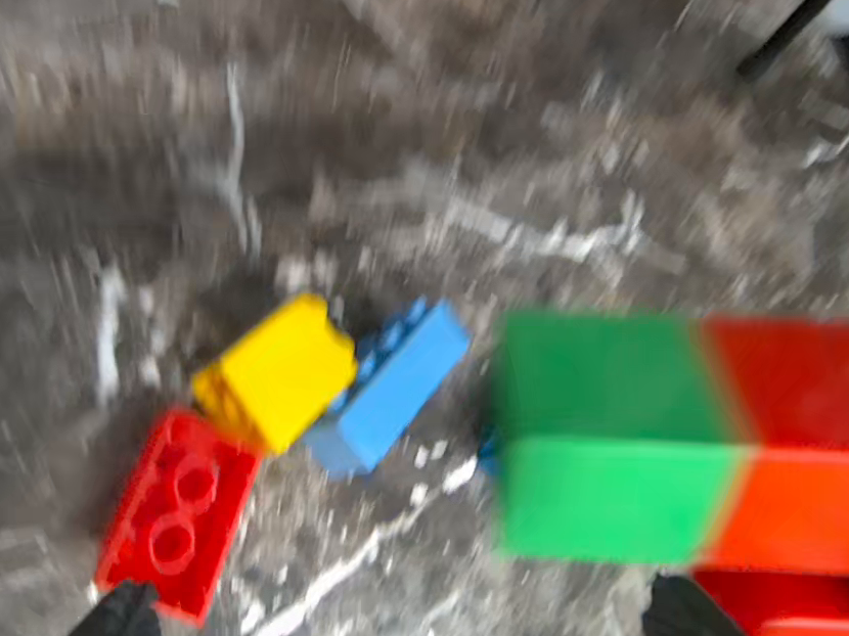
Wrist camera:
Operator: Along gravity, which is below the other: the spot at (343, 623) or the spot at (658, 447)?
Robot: the spot at (343, 623)
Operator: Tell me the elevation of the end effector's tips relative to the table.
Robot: 14.7 cm
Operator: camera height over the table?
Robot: 23.9 cm
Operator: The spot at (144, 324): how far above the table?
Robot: 0.0 cm
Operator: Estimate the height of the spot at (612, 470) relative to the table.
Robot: 15.5 cm
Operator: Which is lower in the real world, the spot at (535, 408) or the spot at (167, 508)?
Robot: the spot at (167, 508)
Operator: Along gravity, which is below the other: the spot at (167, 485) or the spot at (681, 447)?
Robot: the spot at (167, 485)
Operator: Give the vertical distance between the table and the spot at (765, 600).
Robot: 14.9 cm
